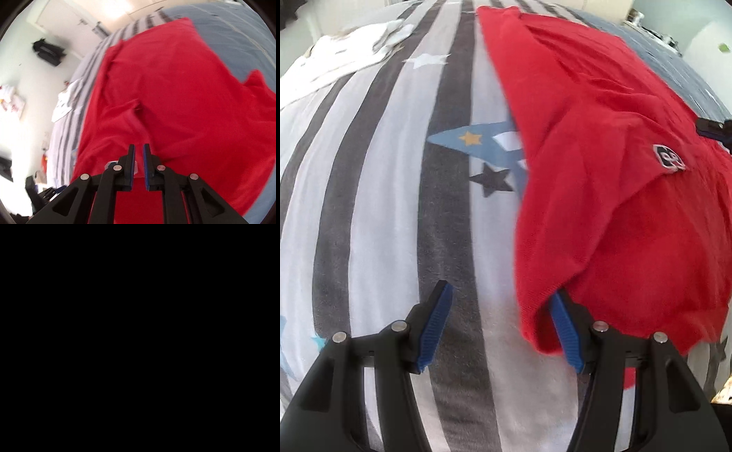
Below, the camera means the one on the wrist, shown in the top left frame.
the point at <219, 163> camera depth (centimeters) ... 12.0
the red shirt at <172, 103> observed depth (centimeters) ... 19.5
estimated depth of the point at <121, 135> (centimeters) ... 21.9
